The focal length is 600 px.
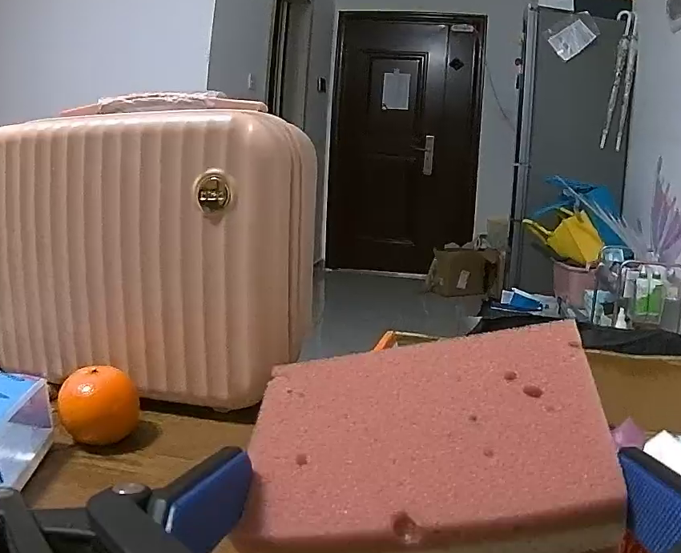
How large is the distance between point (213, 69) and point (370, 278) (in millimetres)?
2359

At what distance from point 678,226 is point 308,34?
2.96m

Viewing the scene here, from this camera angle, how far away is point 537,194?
2.85 metres

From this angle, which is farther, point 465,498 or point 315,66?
point 315,66

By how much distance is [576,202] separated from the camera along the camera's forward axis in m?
2.55

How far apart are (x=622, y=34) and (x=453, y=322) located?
190.6cm

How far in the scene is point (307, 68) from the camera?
13.240 feet

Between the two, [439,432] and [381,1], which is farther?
[381,1]

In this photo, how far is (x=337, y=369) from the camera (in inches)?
6.76

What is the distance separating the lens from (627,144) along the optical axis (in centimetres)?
270.5

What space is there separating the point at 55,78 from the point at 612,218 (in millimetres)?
2738

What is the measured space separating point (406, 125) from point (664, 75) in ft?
8.90

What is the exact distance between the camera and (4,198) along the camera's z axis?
0.46 m

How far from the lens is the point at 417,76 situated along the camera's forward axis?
4591mm

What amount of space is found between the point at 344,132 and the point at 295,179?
4465 millimetres

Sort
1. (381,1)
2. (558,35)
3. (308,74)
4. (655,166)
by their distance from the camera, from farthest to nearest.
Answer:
(381,1) → (308,74) → (558,35) → (655,166)

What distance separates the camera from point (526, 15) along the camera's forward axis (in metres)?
2.71

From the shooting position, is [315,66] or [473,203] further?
[473,203]

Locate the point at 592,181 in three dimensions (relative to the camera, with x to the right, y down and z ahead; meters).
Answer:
(1.247, -0.492, 2.792)

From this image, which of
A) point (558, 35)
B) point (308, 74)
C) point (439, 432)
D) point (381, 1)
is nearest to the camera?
point (439, 432)

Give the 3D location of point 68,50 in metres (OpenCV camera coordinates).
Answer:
(-1.441, -1.163, 2.729)

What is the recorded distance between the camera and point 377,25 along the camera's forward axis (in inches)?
179.64

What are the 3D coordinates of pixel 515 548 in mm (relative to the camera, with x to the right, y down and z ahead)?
(38, 61, 120)
